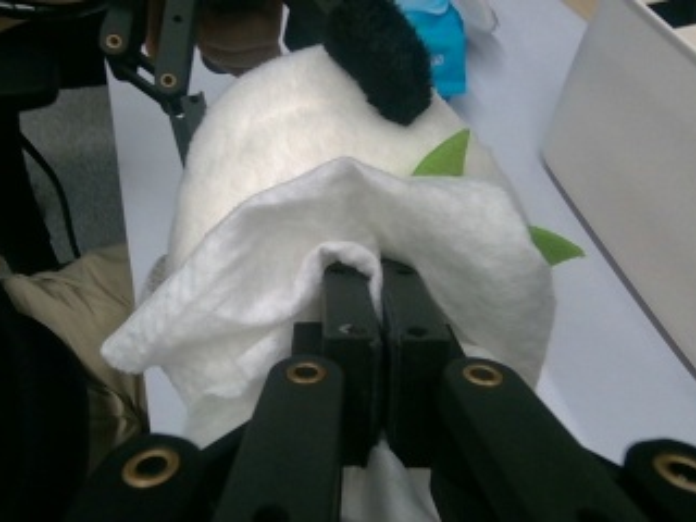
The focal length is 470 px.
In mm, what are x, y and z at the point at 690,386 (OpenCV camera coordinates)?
(208, 76, 299)

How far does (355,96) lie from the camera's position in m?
0.14

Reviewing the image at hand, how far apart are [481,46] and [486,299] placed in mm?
476

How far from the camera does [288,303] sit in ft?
0.32

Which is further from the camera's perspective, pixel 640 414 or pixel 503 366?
pixel 640 414

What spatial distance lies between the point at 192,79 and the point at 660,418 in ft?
1.54

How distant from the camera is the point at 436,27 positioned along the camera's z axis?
40.4cm

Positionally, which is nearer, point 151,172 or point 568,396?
point 568,396

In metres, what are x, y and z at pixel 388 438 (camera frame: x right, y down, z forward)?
(0.007, 0.030, 0.081)

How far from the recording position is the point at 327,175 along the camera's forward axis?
89 millimetres

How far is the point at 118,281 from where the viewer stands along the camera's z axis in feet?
1.41

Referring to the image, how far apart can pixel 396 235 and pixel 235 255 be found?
3.3 cm

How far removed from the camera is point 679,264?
0.29 m

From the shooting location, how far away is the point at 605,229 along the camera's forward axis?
0.34m

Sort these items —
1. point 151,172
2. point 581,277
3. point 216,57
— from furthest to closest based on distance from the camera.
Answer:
point 151,172 → point 581,277 → point 216,57

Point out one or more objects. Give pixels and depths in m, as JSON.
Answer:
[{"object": "wipe", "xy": [262, 283], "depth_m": 0.097}]

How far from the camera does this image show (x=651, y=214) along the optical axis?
0.30 metres

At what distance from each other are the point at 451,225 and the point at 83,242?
1.28 metres
